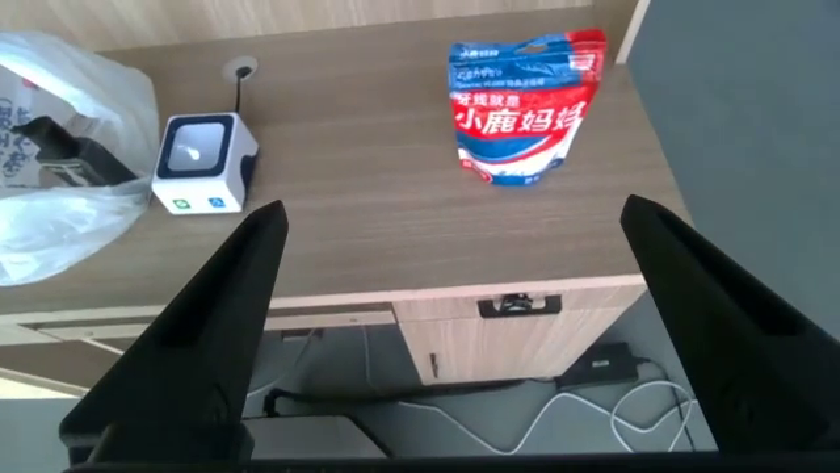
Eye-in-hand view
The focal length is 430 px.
Planning a pinch grasp on the pouch @ (x=521, y=108): how wide is it? Measure in centimeters. 14.2
Compute the depth of the pouch @ (x=521, y=108) in camera coordinates. Measure in centimeters. 43.9
